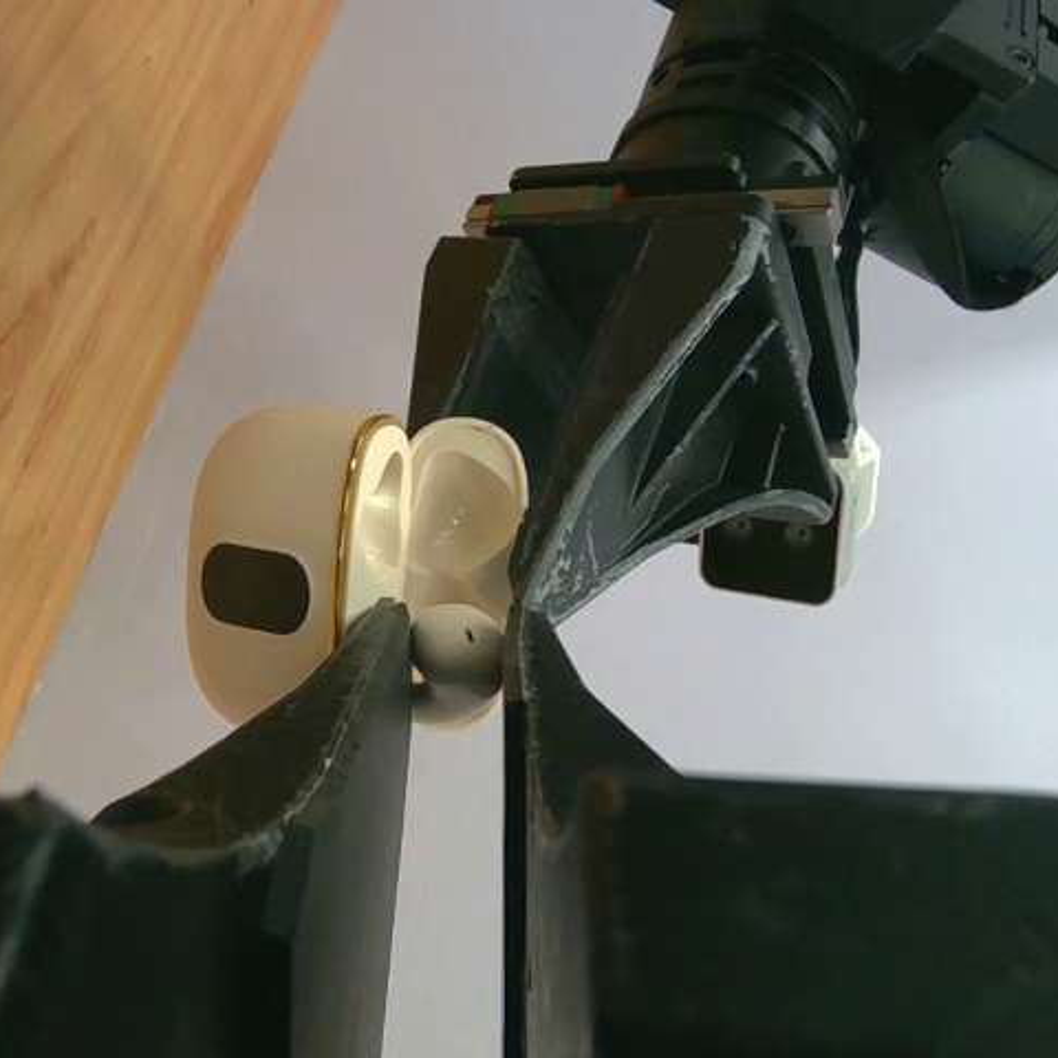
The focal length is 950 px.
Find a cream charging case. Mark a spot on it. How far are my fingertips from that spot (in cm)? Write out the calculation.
Where the fingertips would meet: pixel (441, 638), depth ≈ 14.9 cm
Cream charging case: pixel (349, 516), depth ≈ 13.5 cm
Forward = object depth − fingertip depth = 13.5 − 14.9 = -1.4 cm
Right of the fingertips ≈ -1.3 cm
Down from the fingertips ≈ -1.9 cm
Distance = √(forward² + right² + down²) = √((-1.4)² + (-1.3)² + (-1.9)²) = 2.7 cm
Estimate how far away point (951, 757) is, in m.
0.501
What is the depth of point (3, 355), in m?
0.416
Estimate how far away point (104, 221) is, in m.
0.463
